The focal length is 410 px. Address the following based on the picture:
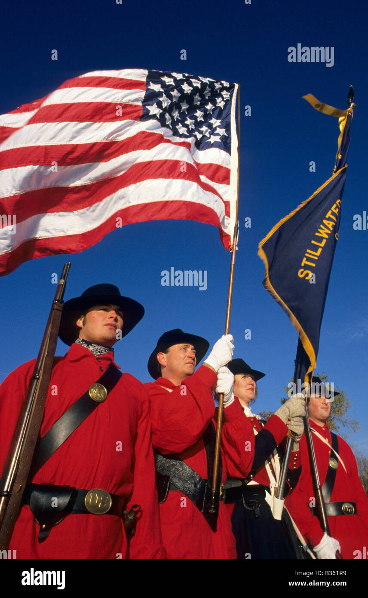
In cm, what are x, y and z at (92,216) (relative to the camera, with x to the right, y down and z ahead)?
(-103, -93, 461)

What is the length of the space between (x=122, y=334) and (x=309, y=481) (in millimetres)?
3483

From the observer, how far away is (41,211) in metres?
4.48

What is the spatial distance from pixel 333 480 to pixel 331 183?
4.03 meters

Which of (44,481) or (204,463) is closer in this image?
(44,481)

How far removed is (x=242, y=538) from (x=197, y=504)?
1468mm

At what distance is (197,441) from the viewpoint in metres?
3.99

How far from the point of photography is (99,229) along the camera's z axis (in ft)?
15.0

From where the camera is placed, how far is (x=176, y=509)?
3482 mm

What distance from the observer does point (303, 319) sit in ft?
15.0

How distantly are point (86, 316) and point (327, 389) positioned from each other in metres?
4.23

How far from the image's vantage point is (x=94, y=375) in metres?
3.51

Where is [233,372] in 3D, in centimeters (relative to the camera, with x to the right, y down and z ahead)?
(73, 109, 608)

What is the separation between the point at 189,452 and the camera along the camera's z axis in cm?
384

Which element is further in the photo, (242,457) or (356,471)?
(356,471)

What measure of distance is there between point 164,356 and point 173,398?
48.0 inches

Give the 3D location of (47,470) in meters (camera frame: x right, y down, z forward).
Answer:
(-0.95, 1.20, 2.86)

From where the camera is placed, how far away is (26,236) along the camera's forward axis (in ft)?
14.2

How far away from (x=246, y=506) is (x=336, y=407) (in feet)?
65.2

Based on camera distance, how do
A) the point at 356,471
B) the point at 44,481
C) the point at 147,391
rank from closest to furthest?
the point at 44,481 < the point at 147,391 < the point at 356,471

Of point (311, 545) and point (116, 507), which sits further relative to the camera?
point (311, 545)

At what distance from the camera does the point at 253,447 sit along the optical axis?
4.29 meters

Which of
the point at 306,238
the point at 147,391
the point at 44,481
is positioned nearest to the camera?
the point at 44,481
